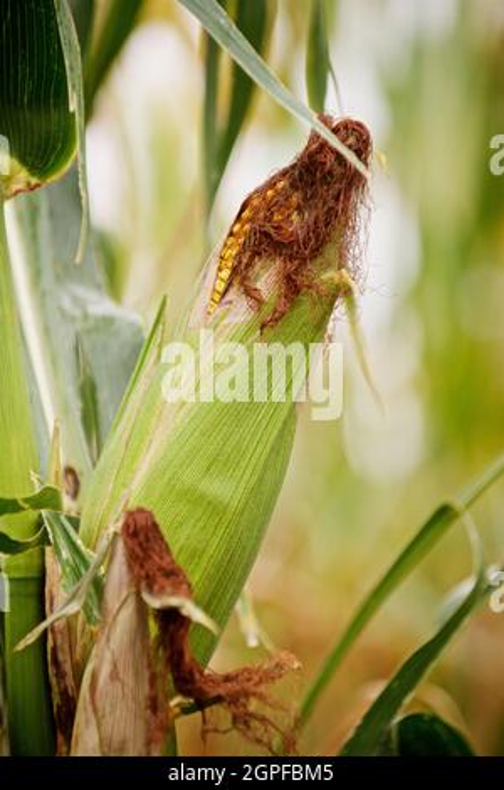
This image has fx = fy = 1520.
Question: Would you say the green husk at (205, 461) lies more than 40 cm from where the camera is? Return a boolean.
Answer: True

Question: Which of the corn ear at (237, 436) and point (83, 370) is at the greater distance from the camera?
Answer: My answer is point (83, 370).

Question: What depth does the camera see point (27, 81) at?
Answer: It's about 54.0 cm away.

Question: what depth is point (155, 377) at
Answer: Its depth is about 56.2 cm.

Question: What is the depth value of point (74, 664)?
Answer: Around 55.9 cm.

Question: For the log: distance between the corn ear at (237, 436) and the green husk at (205, 461)?
Answer: About 1.5 cm apart.

